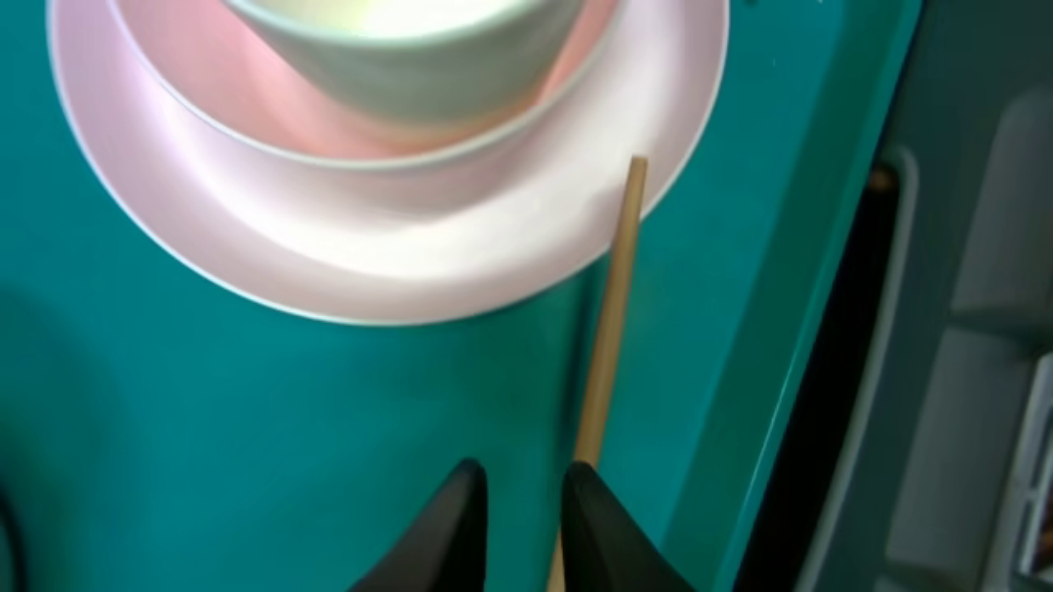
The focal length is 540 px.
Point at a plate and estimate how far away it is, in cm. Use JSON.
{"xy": [413, 247], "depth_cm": 15.8}
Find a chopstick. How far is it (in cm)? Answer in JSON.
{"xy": [607, 313], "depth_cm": 13.5}
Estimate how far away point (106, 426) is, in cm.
15.2
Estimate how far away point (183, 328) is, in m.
0.16
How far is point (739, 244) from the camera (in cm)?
16.3
